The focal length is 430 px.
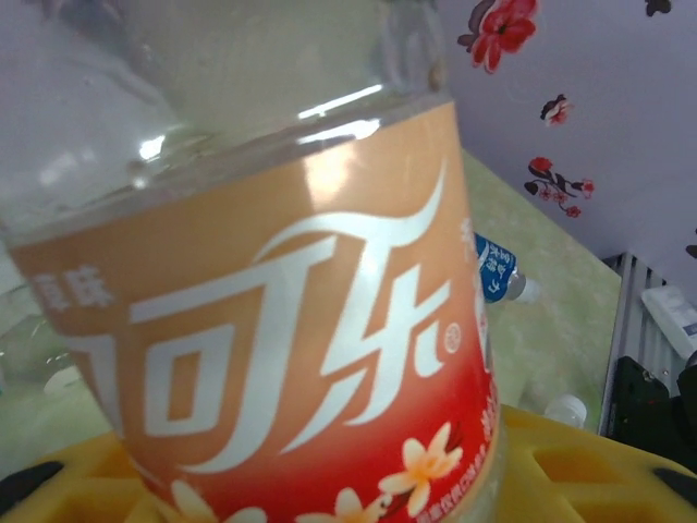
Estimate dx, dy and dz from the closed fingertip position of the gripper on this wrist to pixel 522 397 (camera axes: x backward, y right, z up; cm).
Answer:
(-34.0, 17.6, -10.9)

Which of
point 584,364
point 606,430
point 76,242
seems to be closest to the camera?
point 76,242

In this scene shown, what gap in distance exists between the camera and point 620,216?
0.649 m

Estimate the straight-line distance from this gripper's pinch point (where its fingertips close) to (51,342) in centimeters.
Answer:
28.8

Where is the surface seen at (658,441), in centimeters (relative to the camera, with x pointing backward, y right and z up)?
(-41.4, 30.3, -17.7)

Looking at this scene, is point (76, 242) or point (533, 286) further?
point (533, 286)

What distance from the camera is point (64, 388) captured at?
28.3 cm

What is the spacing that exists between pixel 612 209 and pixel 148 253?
742mm

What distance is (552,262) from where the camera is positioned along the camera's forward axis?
579 millimetres

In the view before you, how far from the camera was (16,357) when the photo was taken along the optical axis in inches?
11.07

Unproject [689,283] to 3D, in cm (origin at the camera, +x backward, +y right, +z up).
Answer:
(-65.6, 52.9, -3.5)

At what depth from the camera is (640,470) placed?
0.062m

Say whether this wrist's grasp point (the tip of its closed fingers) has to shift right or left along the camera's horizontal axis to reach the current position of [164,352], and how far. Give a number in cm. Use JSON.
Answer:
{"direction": "left", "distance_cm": 2.2}

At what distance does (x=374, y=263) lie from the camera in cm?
5.2

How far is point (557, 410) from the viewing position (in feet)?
1.320

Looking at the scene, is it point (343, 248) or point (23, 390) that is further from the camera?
point (23, 390)

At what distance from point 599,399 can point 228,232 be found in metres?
0.545

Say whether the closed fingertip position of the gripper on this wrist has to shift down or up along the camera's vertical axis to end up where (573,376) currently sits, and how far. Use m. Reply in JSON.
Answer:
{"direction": "down", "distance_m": 0.100}

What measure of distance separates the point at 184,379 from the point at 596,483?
0.191 feet

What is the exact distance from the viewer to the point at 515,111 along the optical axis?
638 millimetres

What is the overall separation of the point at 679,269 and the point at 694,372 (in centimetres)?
33.5

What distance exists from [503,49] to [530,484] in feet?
2.168

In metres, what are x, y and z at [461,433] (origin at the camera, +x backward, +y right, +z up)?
(-0.062, 0.016, -0.025)

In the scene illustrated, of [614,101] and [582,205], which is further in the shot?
[582,205]

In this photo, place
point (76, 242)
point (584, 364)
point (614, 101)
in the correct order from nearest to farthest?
1. point (76, 242)
2. point (584, 364)
3. point (614, 101)

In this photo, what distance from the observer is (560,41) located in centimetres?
56.1

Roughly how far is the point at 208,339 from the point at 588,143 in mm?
696
